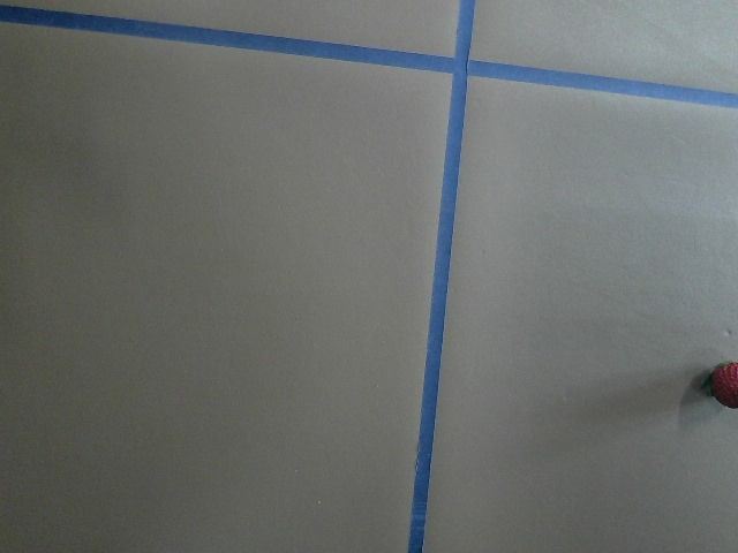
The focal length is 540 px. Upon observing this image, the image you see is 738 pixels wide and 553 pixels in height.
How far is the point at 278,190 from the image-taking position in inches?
13.44

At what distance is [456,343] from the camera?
35.6 centimetres

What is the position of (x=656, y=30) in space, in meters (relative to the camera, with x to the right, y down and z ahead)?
(0.192, -0.167, 0.357)

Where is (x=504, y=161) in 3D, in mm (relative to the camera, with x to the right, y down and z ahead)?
(89, -78, 353)

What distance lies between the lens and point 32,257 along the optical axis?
0.330 meters

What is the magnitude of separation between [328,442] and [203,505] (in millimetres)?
89

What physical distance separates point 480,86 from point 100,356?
29.7 cm

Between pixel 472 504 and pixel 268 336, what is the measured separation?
178 mm

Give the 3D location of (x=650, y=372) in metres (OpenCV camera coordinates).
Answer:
(0.194, 0.064, 0.369)

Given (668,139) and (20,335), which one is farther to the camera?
(668,139)

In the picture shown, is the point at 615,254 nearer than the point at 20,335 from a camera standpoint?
No

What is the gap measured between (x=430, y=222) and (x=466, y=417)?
0.132 m

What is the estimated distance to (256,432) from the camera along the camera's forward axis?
34.8cm

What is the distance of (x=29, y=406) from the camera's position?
33.4cm

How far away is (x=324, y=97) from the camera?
1.118ft

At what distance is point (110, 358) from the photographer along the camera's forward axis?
33.7cm

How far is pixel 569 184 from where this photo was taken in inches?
14.06

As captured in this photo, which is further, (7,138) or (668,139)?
(668,139)

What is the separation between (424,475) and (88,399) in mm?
222

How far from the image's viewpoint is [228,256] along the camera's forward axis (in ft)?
1.118

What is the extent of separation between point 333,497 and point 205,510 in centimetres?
8.3
